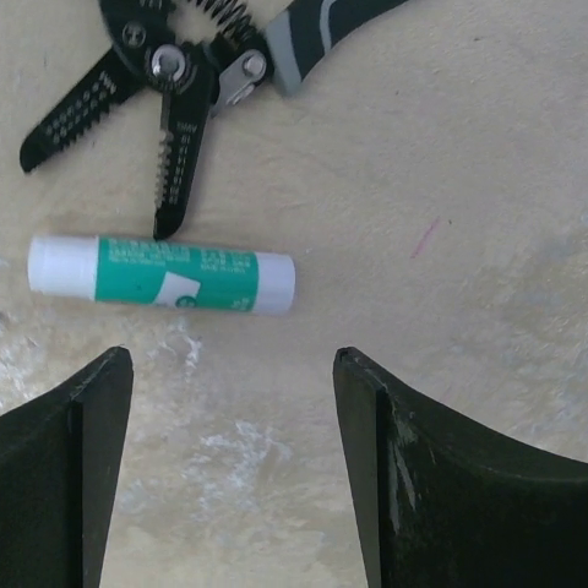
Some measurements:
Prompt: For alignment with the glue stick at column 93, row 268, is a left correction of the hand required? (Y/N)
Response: Y

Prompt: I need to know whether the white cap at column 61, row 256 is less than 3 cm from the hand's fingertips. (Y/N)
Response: N

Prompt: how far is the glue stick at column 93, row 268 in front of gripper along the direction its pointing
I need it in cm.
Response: 2.6

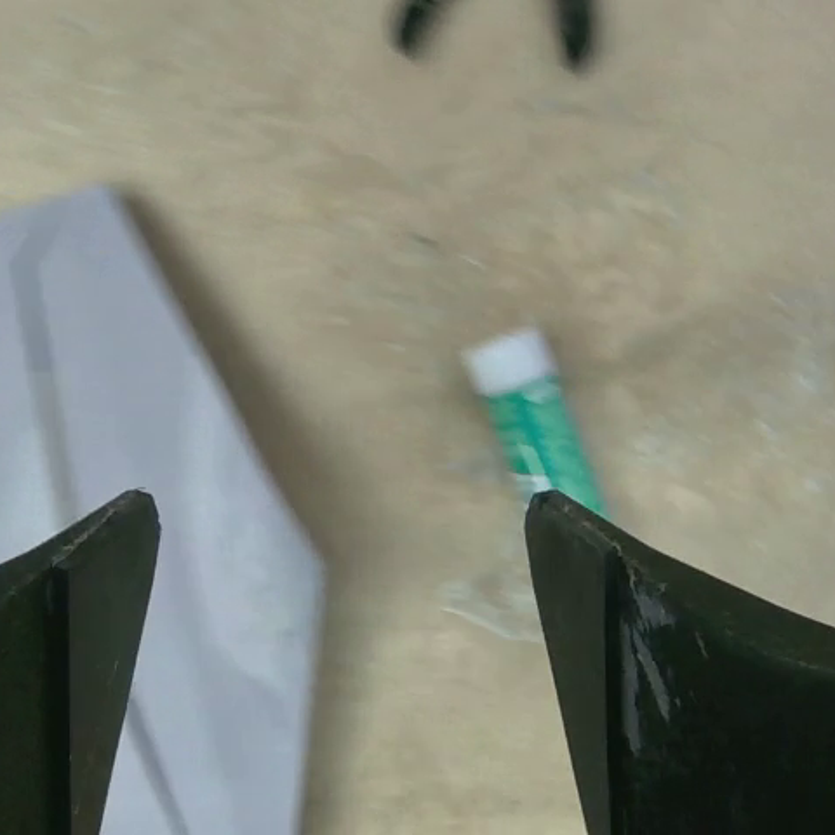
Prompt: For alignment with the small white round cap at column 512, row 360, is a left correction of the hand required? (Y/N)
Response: N

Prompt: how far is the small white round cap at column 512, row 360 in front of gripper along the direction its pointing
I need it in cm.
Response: 5.7

